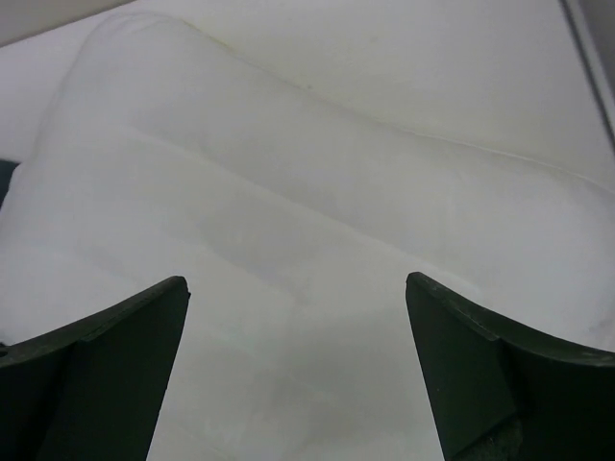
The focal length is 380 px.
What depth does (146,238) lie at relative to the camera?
33.6cm

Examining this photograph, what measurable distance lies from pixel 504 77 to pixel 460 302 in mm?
361

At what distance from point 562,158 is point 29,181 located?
20.05 inches

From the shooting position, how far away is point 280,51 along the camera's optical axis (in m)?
0.417

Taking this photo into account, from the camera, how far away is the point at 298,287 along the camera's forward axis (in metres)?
0.316

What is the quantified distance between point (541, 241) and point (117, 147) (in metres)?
0.378

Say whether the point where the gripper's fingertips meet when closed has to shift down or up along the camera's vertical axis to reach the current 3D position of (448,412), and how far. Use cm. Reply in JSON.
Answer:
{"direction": "down", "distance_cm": 3.1}

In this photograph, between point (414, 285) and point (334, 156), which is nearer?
point (414, 285)

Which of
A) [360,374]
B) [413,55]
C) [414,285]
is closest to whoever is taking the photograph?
[414,285]

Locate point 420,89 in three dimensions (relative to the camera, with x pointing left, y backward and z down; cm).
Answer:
(-11.5, -39.3, -14.9)

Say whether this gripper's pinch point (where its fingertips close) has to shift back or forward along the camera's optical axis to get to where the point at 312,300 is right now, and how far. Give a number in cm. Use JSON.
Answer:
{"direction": "forward", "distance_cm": 16.4}

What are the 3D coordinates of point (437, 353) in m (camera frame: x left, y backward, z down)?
(-0.039, -0.114, 0.036)

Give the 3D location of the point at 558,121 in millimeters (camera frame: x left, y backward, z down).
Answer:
(-246, -371, -110)

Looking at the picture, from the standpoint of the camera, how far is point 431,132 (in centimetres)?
38.6

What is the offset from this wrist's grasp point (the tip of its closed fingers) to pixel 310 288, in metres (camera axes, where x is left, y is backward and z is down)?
(-0.006, -0.166, 0.027)

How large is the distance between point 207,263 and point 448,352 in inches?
10.10

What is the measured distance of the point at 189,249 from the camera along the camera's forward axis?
0.331 meters

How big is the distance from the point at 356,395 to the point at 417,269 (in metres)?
0.111

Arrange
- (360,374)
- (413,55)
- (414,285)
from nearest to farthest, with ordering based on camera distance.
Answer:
(414,285) < (360,374) < (413,55)

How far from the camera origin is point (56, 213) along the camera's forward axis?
13.49 inches

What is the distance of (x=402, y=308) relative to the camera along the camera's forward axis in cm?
30.3

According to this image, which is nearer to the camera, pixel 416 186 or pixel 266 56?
pixel 416 186

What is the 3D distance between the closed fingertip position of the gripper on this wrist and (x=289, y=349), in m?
0.178

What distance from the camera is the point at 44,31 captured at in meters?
0.456

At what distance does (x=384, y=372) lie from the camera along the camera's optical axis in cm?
30.0

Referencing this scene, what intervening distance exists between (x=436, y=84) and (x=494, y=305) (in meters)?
0.232

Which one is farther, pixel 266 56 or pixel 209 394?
pixel 266 56
